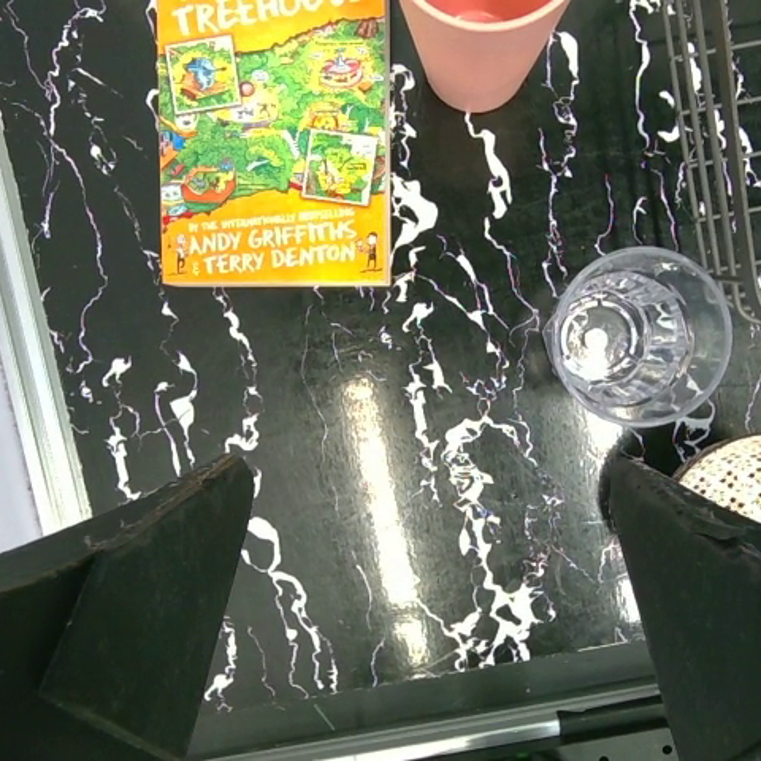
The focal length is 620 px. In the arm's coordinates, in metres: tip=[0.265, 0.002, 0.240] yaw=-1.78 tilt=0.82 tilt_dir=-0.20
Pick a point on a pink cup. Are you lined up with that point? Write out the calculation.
Pink cup: at (479, 46)
Spot straight below the gripper: (443, 399)
Error right in the picture ≈ 0.015 m
Error up in the picture ≈ 0.156 m
Picture right, in the arm's axes = (cos(yaw), sin(yaw)) = (cos(-1.78), sin(-1.78)) = (-0.208, -0.978)
Picture up, in the arm's axes = (-sin(yaw), cos(yaw)) = (0.978, -0.208)
Move = error right * picture right + error up * picture up = 0.015 * (-0.208, -0.978) + 0.156 * (0.978, -0.208) = (0.149, -0.047) m
Goal = tip + move = (0.265, 0.002) + (0.149, -0.047) = (0.414, -0.045) m
Distance to move = sqrt(0.149^2 + (-0.047)^2) = 0.156 m
Lined up (within 0.02 m)? 0.156 >= 0.02, so no
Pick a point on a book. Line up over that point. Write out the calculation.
Book: at (271, 86)
Spot straight below the gripper: (443, 399)
Error right in the picture ≈ -0.098 m
Error up in the picture ≈ 0.177 m
Picture right, in the arm's axes = (cos(yaw), sin(yaw)) = (cos(-1.78), sin(-1.78)) = (-0.208, -0.978)
Picture up, in the arm's axes = (-sin(yaw), cos(yaw)) = (0.978, -0.208)
Move = error right * picture right + error up * picture up = -0.098 * (-0.208, -0.978) + 0.177 * (0.978, -0.208) = (0.193, 0.059) m
Goal = tip + move = (0.265, 0.002) + (0.193, 0.059) = (0.458, 0.061) m
Distance to move = sqrt(0.193^2 + 0.059^2) = 0.202 m
Lined up already (within 0.02 m)? 0.202 >= 0.02, so no
